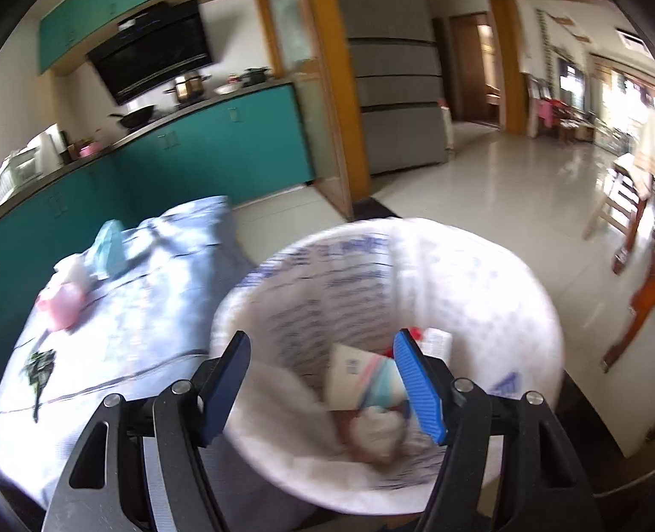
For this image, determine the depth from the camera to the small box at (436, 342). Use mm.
It's roughly 266mm from the lens.
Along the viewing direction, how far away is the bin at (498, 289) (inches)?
Depth: 8.8in.
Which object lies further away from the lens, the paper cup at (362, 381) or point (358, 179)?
Point (358, 179) lies farther out.
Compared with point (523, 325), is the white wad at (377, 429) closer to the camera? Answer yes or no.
no
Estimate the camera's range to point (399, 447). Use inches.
Point (399, 447) sits about 8.1in away.
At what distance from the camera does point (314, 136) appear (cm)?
Roughly 144.3cm from the viewpoint.
